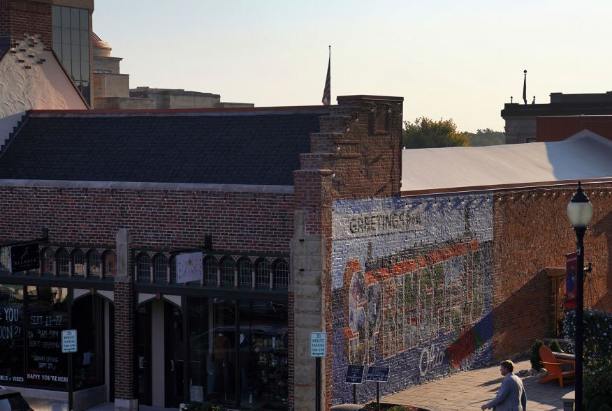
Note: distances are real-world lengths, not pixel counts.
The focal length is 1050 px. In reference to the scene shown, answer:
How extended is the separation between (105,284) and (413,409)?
759 cm

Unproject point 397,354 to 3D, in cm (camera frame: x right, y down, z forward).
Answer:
(218, 354, 2478)

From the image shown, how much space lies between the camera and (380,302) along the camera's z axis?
79.1 feet

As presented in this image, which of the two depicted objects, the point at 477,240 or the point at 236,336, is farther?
the point at 477,240

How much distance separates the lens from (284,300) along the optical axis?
22231mm

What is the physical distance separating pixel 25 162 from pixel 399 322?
10303 millimetres

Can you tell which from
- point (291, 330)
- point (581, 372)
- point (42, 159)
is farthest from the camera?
point (42, 159)

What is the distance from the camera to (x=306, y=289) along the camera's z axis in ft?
71.3

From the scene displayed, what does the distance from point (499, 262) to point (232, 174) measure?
8974 millimetres

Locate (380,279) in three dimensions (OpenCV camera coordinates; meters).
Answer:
(1.71, 1.70, 24.07)

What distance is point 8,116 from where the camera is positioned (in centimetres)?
2775

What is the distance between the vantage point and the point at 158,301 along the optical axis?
23750 mm

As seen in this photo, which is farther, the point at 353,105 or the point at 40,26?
the point at 40,26

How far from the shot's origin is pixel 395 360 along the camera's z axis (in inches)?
973

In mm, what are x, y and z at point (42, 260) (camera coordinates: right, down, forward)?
(-6261, 1315, 25098)

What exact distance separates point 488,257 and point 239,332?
853 cm

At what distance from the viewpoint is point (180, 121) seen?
26.3 meters

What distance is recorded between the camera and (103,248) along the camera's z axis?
2437 cm

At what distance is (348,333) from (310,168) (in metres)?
3.79

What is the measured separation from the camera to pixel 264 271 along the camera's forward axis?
22468 millimetres

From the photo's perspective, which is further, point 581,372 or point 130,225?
point 130,225

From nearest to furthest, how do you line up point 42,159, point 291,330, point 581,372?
1. point 581,372
2. point 291,330
3. point 42,159

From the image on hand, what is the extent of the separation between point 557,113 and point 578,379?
64.0 meters
